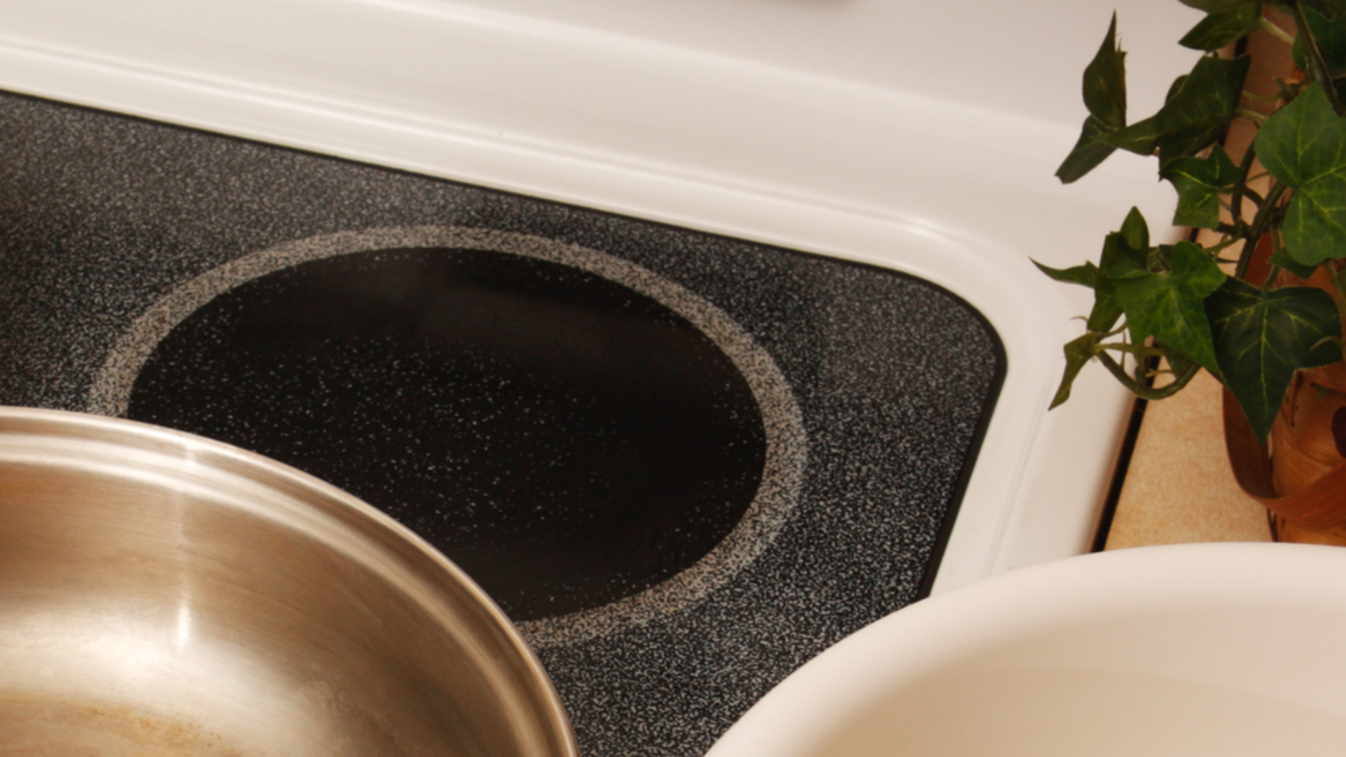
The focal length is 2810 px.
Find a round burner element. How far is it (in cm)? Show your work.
Pixel: (491, 406)
Edges: (146, 315), (795, 496)
Size in pixels = √((795 − 146)² + (496 − 315)²) = 674 px
True size ≈ 16.4 cm
Depth = focal length × true size / size in pixels = 2810 × 16.4 / 674 = 68.4 cm
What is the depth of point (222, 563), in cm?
60.6
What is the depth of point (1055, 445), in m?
0.655
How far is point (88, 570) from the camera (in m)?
0.621
